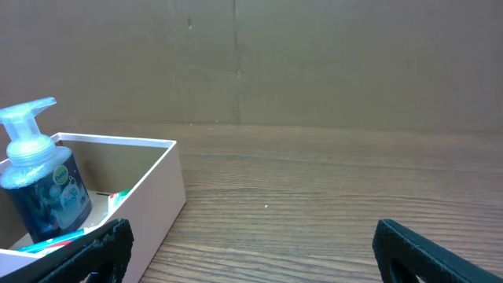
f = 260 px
Operator: How far forward is the bottle, measured from the fingertips along where the gripper points (cm)? Digits only.
Robot: 16.5
Operator: Tell me the sideways distance I'd have to cover to line up with the bottle. (in cm)
Robot: left: 23.4
